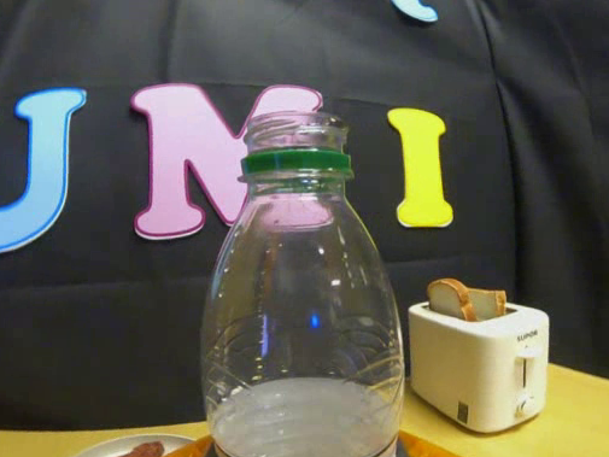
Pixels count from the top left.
Operator: Report the point-to-point distance between point [94, 270] and point [510, 246]. In inches, please.
Robot: Around 35.6 in
Operator: Can you measure point [215, 189] to point [538, 31]? In inches, please.
Robot: Around 41.1 in
Operator: Calculate the distance from point [206, 13] to point [72, 68]. In inches, please.
Robot: Around 11.2 in
Operator: which is deeper point [206, 13] or point [72, 68]
Robot: Point [206, 13]
Operator: How far away does point [94, 270] sit from the point where this was shot? In inches, please.
Robot: Around 21.2 in
Operator: Which would the camera see as farther away: point [538, 31] or point [215, 189]?
Robot: Point [538, 31]
Operator: How far off is point [510, 246] from whoever took this picture? In inches, please.
Robot: Around 35.1 in
